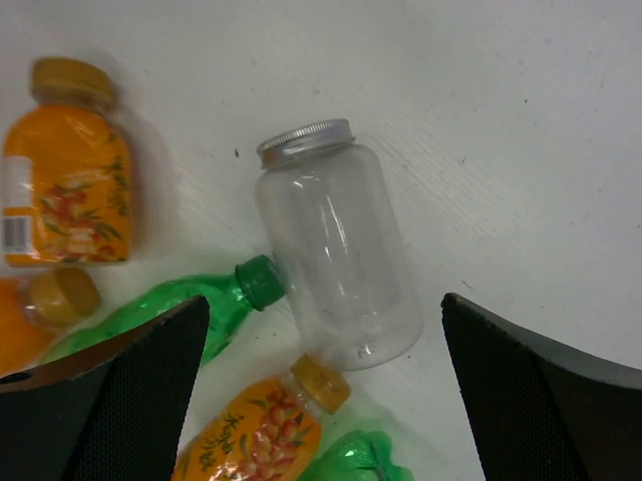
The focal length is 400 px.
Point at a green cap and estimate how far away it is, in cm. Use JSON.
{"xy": [257, 276], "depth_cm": 23.0}
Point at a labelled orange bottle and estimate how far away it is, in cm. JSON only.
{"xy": [43, 305], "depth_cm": 23.6}
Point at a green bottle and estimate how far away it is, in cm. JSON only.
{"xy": [235, 295], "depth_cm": 23.5}
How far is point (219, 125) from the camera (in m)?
0.252
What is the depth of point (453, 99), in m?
0.242
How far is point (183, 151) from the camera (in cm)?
25.6
